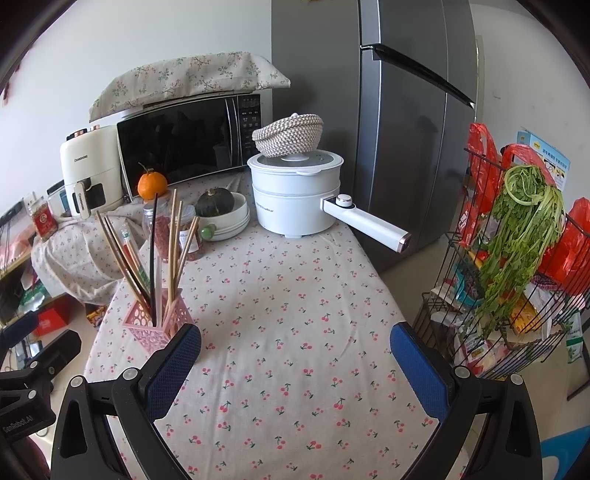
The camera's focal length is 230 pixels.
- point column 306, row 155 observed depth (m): 0.530
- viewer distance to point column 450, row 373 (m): 0.061
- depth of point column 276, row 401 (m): 0.256
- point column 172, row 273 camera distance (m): 0.264
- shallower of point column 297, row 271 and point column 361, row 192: point column 297, row 271
